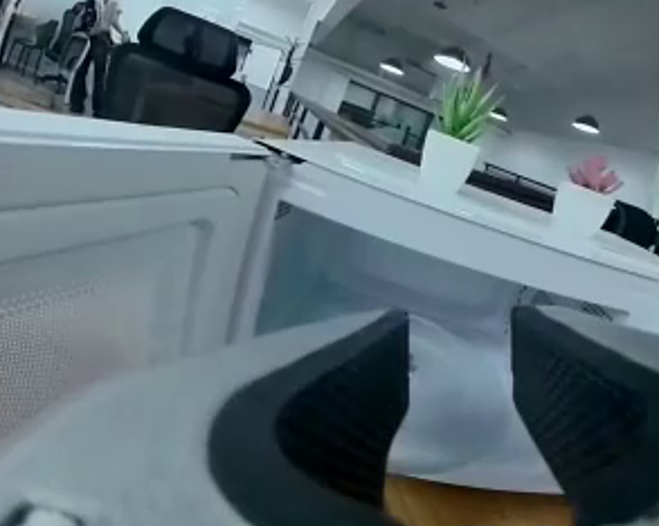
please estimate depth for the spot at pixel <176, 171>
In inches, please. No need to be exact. 6 in, roughly.
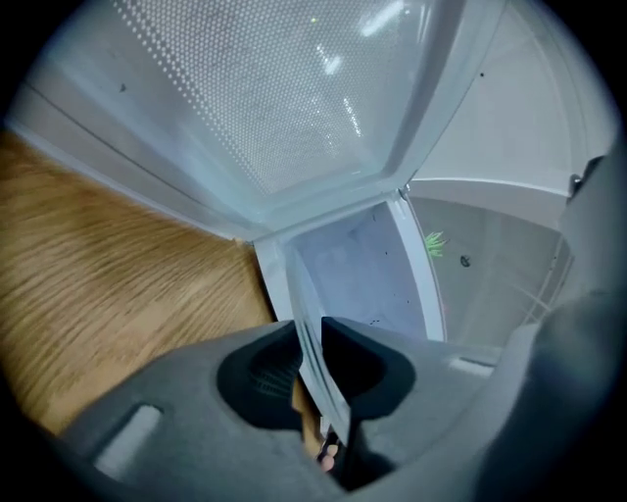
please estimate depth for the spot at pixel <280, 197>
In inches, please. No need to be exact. 6 in, roughly.
